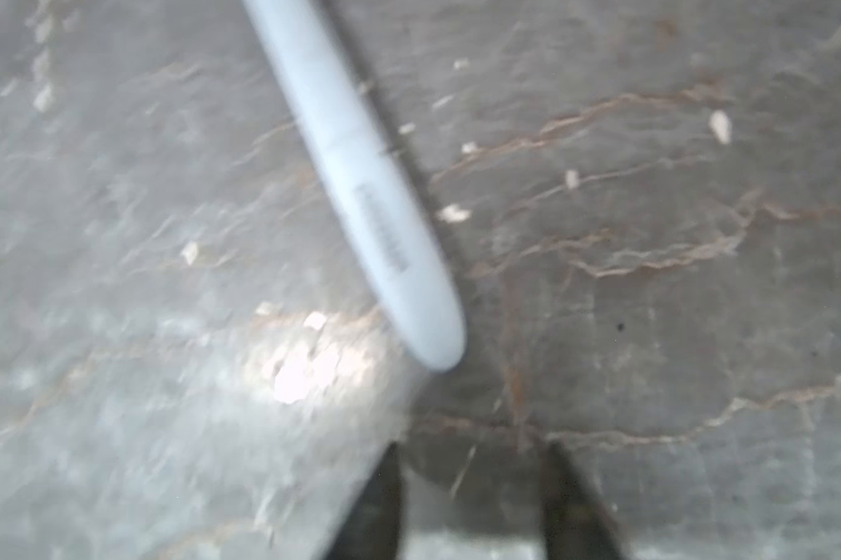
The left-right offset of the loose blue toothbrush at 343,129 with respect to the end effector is 1.2 inches to the left.
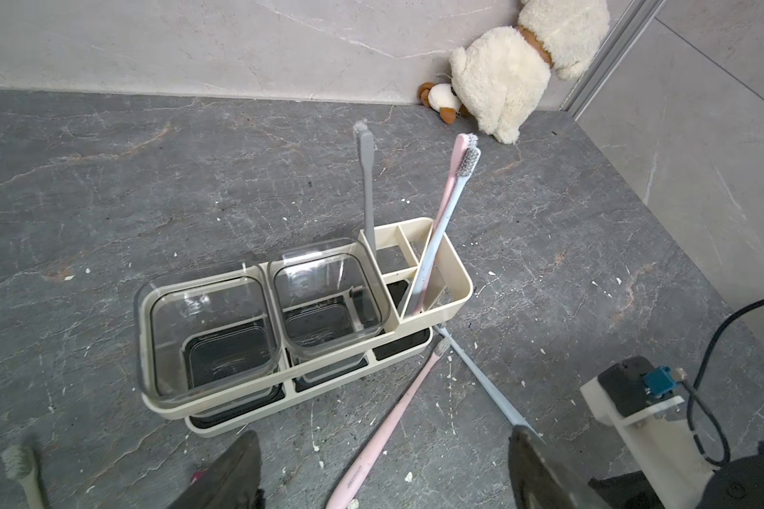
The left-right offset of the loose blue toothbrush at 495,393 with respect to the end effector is 4.5 inches to the right.
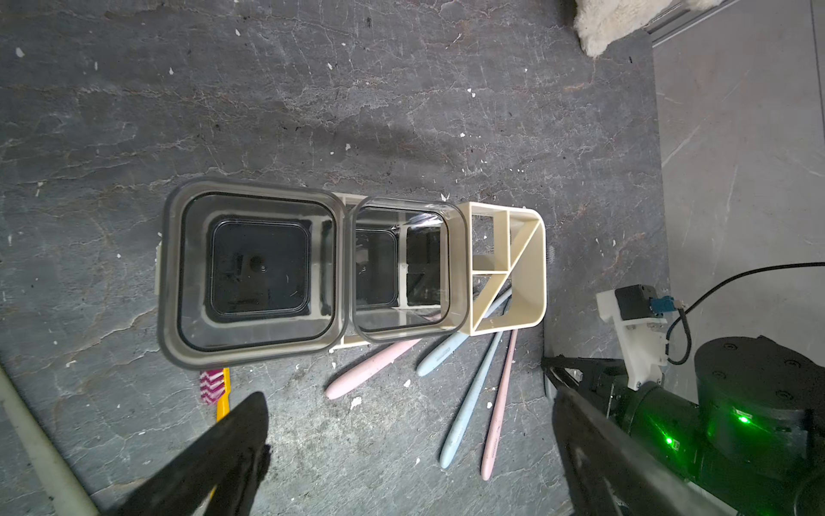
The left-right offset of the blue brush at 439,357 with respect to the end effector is 1.1 inches to the right.
